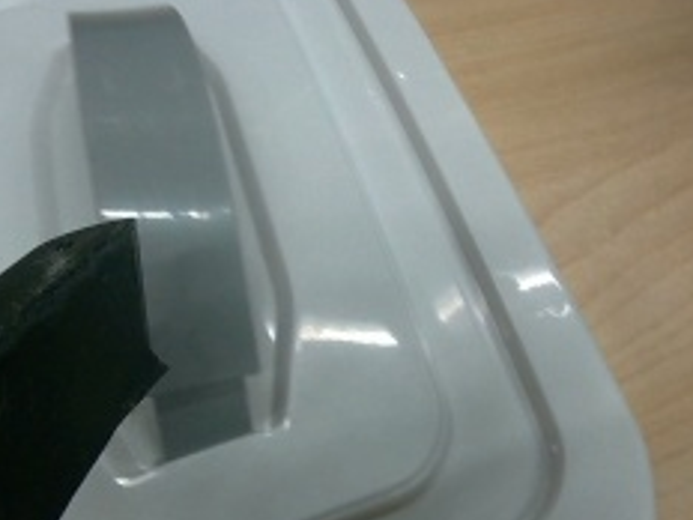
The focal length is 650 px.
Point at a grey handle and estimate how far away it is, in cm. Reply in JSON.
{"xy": [156, 171], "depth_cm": 12.3}
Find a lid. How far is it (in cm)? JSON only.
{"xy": [374, 171], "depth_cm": 17.8}
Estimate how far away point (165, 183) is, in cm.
12.3
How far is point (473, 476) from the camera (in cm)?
13.7
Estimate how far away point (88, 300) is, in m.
0.080
